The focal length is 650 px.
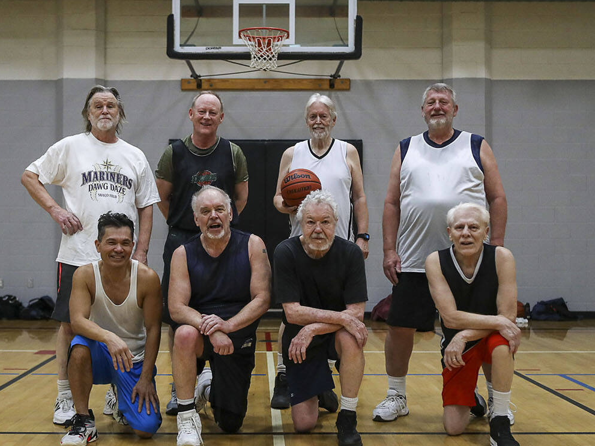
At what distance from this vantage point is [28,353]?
5645 millimetres

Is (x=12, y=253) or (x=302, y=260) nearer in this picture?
(x=302, y=260)

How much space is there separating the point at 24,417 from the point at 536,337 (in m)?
5.19

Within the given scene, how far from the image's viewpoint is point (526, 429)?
3.36 m

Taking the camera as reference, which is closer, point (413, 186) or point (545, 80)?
point (413, 186)

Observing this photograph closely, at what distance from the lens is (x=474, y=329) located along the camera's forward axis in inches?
123

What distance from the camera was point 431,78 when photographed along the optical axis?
27.5ft

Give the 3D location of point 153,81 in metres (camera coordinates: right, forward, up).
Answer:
(-1.85, 8.19, 1.81)

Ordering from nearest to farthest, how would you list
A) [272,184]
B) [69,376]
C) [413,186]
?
[69,376] → [413,186] → [272,184]

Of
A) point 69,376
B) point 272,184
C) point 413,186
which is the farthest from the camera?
point 272,184

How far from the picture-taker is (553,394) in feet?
13.7

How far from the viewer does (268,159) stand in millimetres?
8119

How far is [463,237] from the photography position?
310 centimetres

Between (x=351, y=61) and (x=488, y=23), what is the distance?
181cm

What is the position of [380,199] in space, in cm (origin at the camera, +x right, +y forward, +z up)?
(106, 831, 30)

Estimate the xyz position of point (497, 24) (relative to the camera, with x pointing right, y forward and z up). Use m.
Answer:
(2.57, 8.39, 2.55)

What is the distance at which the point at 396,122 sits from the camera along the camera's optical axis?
8.31m

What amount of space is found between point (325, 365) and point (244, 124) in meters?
5.44

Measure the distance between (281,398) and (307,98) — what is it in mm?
5256

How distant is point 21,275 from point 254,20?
449 cm

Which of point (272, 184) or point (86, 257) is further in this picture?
point (272, 184)

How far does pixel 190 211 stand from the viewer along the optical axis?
3662 mm

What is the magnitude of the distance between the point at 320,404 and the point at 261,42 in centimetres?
390
